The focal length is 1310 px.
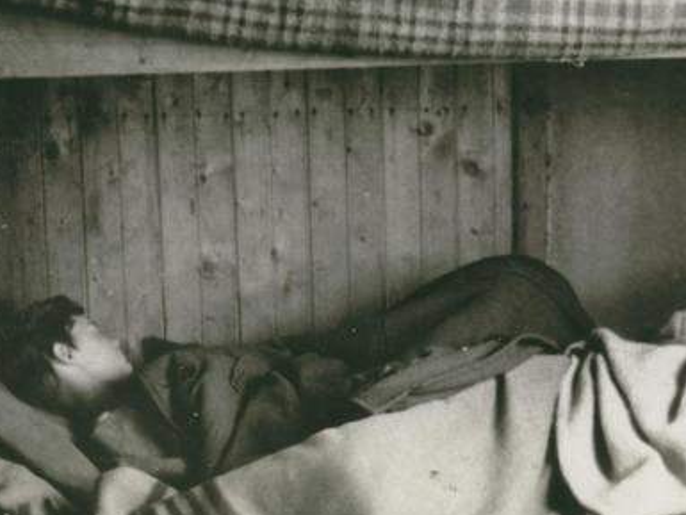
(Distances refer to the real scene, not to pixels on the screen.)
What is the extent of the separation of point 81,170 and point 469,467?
1100 millimetres

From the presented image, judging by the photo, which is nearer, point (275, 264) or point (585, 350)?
point (585, 350)

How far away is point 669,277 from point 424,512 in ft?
3.72

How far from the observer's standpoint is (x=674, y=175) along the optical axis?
2.91m

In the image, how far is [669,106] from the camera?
9.47ft

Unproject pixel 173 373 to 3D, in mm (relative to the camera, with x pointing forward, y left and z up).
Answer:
(2439, 309, -212)

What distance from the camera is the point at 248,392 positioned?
241 centimetres

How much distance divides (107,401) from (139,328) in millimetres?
352

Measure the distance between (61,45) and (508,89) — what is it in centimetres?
121

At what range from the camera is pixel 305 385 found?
95.7 inches

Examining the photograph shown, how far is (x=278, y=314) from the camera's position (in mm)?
2872

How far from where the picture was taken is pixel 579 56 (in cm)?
200

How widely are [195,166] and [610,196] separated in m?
0.92

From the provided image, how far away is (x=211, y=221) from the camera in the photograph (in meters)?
2.82

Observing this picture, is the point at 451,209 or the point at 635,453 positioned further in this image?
the point at 451,209

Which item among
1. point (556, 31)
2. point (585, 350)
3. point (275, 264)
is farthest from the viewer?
point (275, 264)

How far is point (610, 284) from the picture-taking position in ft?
9.67

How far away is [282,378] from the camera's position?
2.42 meters

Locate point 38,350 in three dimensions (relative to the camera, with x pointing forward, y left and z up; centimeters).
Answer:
(251, 57, -17)

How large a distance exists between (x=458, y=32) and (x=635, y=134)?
1062 millimetres

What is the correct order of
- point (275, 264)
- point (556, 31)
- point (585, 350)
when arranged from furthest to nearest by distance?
point (275, 264) → point (585, 350) → point (556, 31)

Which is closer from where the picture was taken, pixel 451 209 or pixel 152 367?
pixel 152 367

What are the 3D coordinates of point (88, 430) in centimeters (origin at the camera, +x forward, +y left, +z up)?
(247, 47, -32)
